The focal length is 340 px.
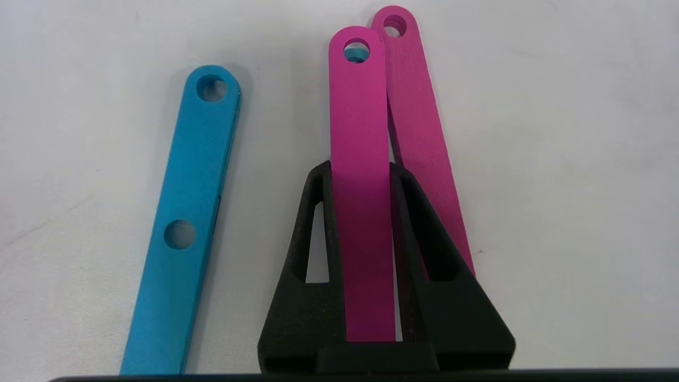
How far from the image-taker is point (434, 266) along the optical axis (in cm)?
9.1

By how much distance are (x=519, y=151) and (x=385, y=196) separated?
68mm

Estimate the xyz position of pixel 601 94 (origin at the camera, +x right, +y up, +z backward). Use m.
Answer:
(0.116, 0.041, -0.147)

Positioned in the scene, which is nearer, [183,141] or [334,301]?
[334,301]

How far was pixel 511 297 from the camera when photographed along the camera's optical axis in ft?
0.434

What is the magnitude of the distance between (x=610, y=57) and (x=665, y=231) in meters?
0.079

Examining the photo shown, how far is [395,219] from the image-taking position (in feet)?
0.336

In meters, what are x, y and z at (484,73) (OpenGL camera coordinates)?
(0.062, 0.048, -0.142)

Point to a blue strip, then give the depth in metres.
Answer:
[183,222], 0.118 metres

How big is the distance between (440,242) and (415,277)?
15 mm

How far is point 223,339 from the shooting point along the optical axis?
118 mm

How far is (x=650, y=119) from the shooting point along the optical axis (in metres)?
0.149

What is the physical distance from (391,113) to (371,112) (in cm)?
2.0

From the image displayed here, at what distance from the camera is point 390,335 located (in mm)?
110

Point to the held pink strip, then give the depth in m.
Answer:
[362,185], 0.110 m

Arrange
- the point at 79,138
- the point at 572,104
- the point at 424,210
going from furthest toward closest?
1. the point at 572,104
2. the point at 79,138
3. the point at 424,210

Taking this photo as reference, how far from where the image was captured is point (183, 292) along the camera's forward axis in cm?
11.2

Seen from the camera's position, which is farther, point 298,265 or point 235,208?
point 235,208

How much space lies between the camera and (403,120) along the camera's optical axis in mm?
129
